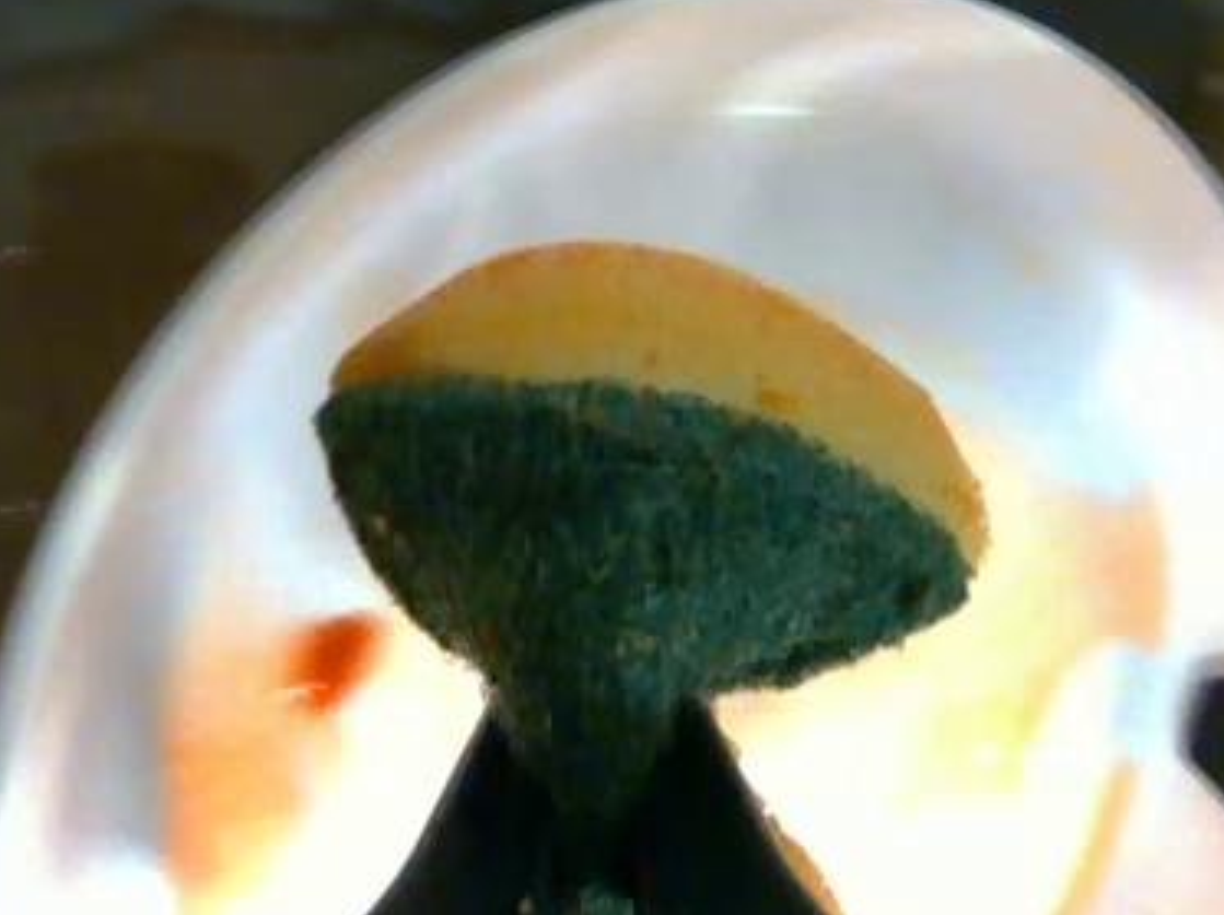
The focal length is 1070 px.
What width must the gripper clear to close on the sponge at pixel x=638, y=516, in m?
About 0.041 m
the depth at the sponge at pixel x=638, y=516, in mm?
About 73 mm
